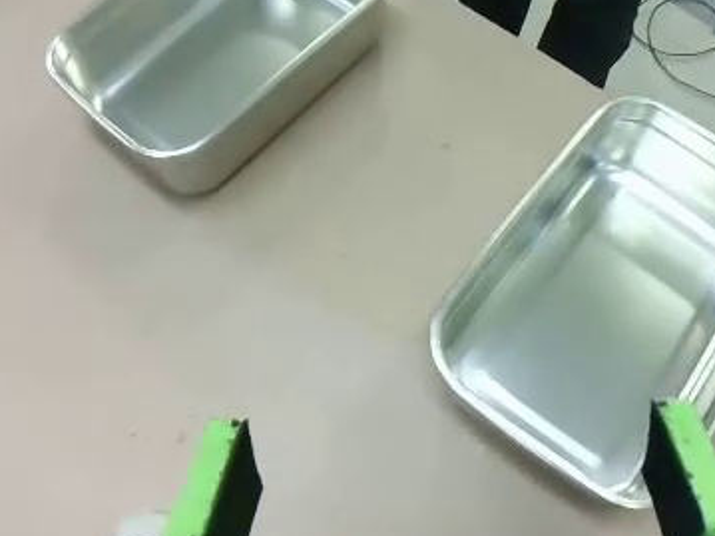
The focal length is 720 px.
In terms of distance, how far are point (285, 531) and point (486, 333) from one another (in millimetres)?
136

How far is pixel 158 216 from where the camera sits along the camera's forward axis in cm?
38.6

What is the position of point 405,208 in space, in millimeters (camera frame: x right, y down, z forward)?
(25, -32, 381)

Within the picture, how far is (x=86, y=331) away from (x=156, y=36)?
0.189m

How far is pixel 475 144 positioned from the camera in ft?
1.297

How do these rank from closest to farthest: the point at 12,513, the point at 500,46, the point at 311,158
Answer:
the point at 12,513
the point at 311,158
the point at 500,46

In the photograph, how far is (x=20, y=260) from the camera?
14.91 inches

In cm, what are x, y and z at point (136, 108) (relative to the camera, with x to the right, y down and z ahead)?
(-13.4, -9.4, 41.3)

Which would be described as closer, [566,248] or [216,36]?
[566,248]

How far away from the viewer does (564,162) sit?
332 millimetres

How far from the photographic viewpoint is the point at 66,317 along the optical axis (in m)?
0.364

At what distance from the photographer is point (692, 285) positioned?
35.7 cm

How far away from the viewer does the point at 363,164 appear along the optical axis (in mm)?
394

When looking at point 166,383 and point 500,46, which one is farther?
point 500,46

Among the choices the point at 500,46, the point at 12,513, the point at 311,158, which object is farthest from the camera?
the point at 500,46

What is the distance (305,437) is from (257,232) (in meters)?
0.112

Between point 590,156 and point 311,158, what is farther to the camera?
point 311,158

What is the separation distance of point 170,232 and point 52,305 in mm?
77

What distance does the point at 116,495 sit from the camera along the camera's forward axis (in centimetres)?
32.6

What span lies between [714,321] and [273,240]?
0.238 metres

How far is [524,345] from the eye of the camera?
0.349 meters

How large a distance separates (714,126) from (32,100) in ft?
4.696

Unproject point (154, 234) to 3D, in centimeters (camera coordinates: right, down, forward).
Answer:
(-11.1, -1.8, 38.2)
